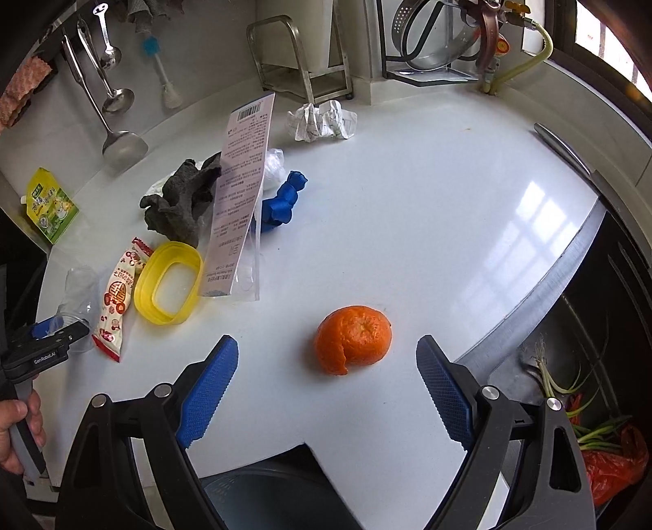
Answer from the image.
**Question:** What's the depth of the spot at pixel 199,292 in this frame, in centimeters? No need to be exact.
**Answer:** 17 cm

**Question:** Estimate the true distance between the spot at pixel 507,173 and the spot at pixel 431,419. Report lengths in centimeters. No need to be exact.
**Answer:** 27 cm

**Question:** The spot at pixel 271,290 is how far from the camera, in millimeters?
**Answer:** 185 mm

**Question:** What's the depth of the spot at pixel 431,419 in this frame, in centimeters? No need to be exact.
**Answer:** 13 cm

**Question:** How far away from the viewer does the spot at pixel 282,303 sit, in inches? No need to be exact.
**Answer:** 7 in

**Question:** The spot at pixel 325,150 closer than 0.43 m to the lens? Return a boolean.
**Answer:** true

